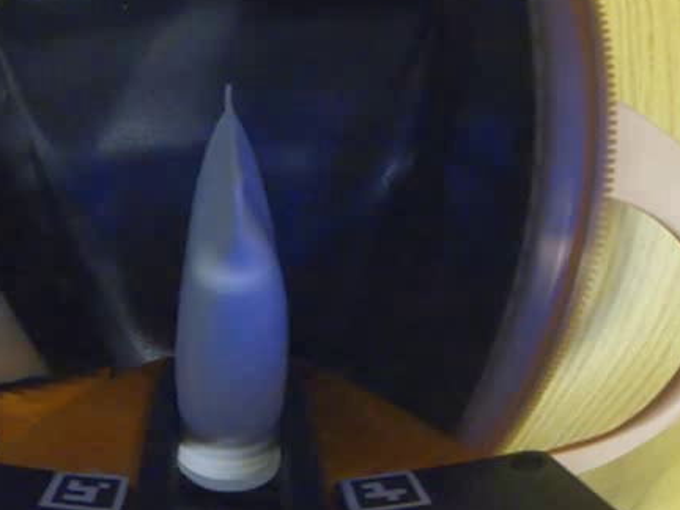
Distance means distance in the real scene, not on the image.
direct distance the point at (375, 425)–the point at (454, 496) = 3.9 cm
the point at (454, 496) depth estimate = 7.7 cm
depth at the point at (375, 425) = 11.3 cm
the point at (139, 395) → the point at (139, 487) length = 4.7 cm
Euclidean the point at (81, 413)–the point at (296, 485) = 6.0 cm
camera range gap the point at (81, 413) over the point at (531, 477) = 2.2 cm
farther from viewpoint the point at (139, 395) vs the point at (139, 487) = The point at (139, 395)
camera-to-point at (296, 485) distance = 8.6 cm
